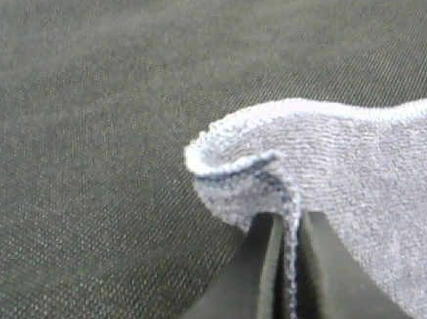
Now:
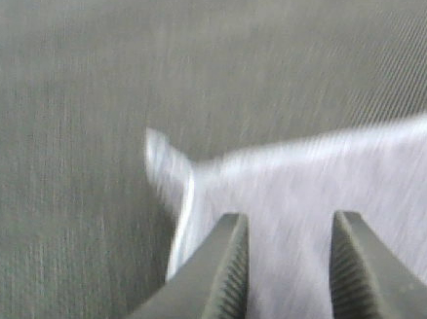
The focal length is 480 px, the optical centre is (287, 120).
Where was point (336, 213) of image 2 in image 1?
moved
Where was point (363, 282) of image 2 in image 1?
on the gripper
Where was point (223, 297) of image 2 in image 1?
on the gripper
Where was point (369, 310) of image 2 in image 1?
on the gripper
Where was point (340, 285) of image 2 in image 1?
on the gripper
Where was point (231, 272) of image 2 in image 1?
on the gripper
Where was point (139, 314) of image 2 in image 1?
on the gripper
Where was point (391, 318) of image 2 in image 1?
on the gripper
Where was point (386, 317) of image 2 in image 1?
on the gripper
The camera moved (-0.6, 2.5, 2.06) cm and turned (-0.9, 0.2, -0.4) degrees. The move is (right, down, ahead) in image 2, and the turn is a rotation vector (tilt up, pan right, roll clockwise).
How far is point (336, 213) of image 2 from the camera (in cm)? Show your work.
Match in image 1: it moved, so can't triangulate
Depth: about 11.6 cm
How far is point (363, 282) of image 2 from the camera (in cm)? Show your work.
Match in image 1: it moves with the camera, so can't triangulate
Depth: about 8.6 cm
